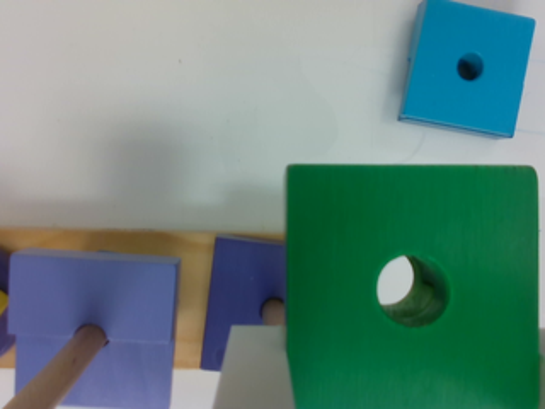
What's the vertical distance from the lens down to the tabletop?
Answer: approximately 33.7 cm
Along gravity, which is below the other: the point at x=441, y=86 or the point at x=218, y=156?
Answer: the point at x=218, y=156
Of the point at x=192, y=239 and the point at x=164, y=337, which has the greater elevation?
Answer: the point at x=164, y=337
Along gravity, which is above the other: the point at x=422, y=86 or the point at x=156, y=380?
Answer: the point at x=156, y=380
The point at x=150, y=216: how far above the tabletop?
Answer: approximately 0.0 cm
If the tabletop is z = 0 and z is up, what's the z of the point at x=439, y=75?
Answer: approximately 2.2 cm
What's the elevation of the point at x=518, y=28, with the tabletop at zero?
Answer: approximately 2.7 cm
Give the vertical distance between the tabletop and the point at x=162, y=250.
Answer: approximately 1.9 cm
